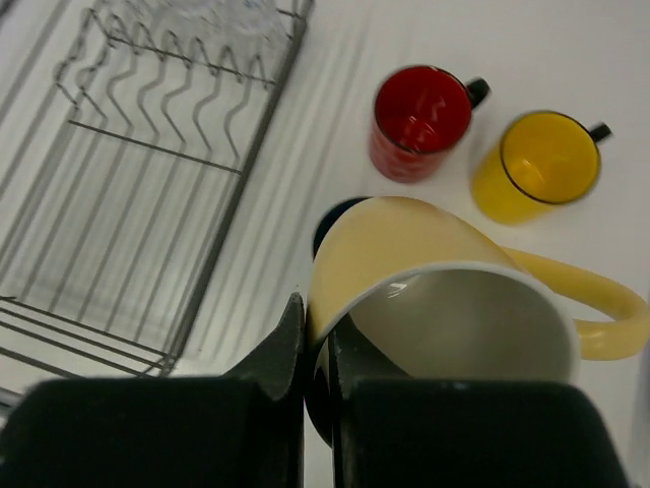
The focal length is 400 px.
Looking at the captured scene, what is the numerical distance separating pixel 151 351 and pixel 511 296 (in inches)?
13.93

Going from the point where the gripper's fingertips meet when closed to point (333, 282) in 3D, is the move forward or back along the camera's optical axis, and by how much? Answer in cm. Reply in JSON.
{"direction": "back", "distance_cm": 3.0}

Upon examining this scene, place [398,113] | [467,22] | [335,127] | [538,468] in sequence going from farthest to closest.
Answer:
[467,22], [335,127], [398,113], [538,468]

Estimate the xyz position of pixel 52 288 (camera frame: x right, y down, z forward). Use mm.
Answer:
(-277, 44, 401)

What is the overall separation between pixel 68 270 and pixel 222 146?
205mm

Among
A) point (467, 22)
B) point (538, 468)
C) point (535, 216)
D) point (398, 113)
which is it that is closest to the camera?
point (538, 468)

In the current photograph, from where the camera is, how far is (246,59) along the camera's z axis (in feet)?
1.493

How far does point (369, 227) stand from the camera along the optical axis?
5.51 inches

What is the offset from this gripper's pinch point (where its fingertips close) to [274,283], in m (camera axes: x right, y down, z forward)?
(-0.047, 0.018, 0.254)

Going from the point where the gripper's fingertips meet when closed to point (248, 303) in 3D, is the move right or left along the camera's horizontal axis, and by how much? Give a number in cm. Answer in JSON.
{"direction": "left", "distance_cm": 7.3}

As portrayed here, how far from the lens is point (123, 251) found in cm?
40.9

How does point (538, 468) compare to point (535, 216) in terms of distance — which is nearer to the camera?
point (538, 468)

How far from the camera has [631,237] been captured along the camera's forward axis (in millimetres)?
413

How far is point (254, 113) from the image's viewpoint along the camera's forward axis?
0.442 m

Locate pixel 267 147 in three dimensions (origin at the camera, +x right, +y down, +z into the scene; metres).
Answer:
(-0.061, -0.106, 0.434)

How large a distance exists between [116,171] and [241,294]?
194mm

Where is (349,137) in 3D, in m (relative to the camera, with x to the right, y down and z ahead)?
(0.029, -0.118, 0.437)

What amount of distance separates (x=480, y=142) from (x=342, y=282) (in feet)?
1.257

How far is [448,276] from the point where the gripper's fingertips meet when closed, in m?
0.059

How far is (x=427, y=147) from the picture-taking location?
422 millimetres

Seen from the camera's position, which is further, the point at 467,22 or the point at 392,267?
the point at 467,22

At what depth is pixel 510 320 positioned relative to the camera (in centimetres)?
14.3

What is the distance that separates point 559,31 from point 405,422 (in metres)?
0.580

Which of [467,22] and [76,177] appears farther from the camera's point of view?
[467,22]

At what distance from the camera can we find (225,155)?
1.419 ft

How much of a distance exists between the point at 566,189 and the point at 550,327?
29.2 centimetres

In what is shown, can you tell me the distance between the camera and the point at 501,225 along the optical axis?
416 mm
